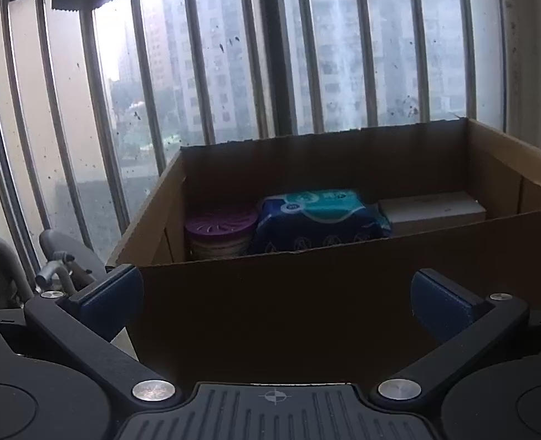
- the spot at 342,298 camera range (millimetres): 211
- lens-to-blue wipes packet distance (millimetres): 372
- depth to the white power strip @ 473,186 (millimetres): can't see any white power strip
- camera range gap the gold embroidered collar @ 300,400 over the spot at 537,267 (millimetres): can't see any gold embroidered collar
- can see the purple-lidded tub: yes
